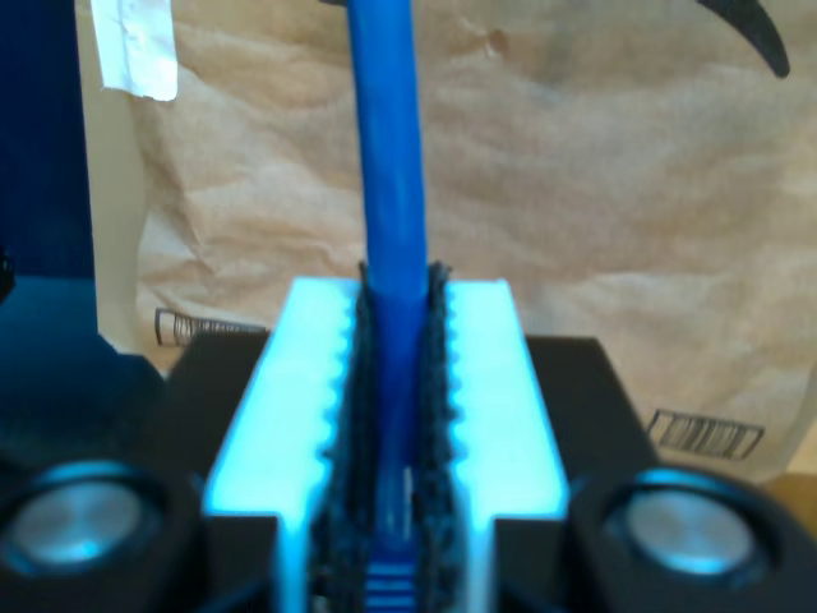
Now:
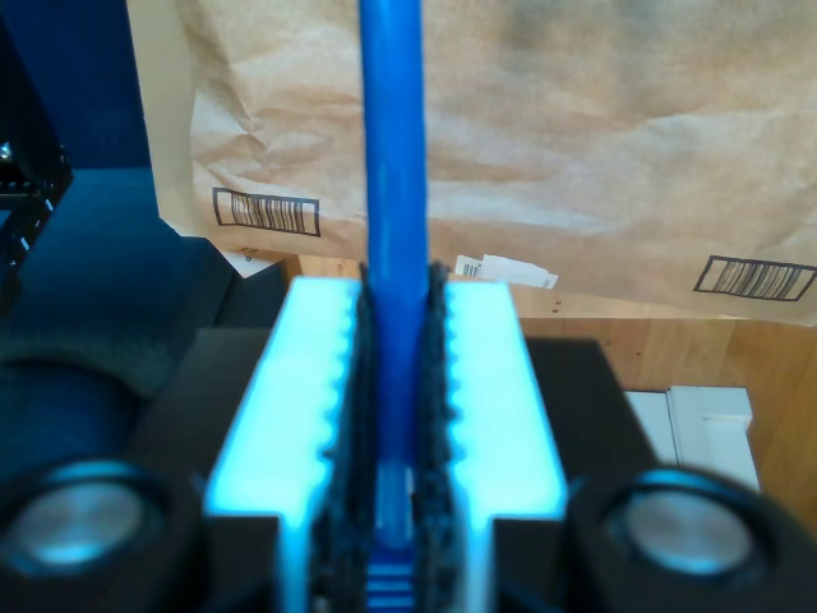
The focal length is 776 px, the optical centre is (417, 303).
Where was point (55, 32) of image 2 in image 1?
[11, 142]
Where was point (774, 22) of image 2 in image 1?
[721, 194]
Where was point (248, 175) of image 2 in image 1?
[194, 298]
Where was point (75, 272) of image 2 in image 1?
[15, 366]
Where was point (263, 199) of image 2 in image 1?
[207, 323]
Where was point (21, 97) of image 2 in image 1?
out of view
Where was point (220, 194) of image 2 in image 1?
[163, 315]
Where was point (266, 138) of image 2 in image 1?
[215, 264]
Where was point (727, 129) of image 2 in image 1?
[674, 290]
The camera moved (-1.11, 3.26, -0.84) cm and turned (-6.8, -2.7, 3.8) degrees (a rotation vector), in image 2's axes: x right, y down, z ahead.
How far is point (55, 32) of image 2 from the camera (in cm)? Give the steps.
Match in image 1: (11, 142)
Lens distortion: small
With the camera's turn undone = (11, 142) rotated by (6.8, 2.7, -3.8) degrees = (32, 75)
Disparity in y = 75 - 32 = 43 px
Pixels from centre = 75 - 303 = -228 px
Depth = (focal length * move down - pixels from centre * move ahead) / disparity = (776 * 3.26 - (-228) * (-0.84)) / 43 = (2529.76 - 191.52) / 43 = 2338.24 / 43 = 54.4 cm
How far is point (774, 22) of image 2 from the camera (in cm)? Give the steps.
Match in image 1: (721, 194)
Lens distortion: small
With the camera's turn undone = (721, 194) rotated by (6.8, 2.7, -3.8) degrees = (761, 73)
Disparity in y = 73 - 22 = 51 px
Pixels from centre = 73 - 303 = -230 px
Depth = (focal length * move down - pixels from centre * move ahead) / disparity = (776 * 3.26 - (-230) * (-0.84)) / 51 = (2529.76 - 193.2) / 51 = 2336.56 / 51 = 45.8 cm
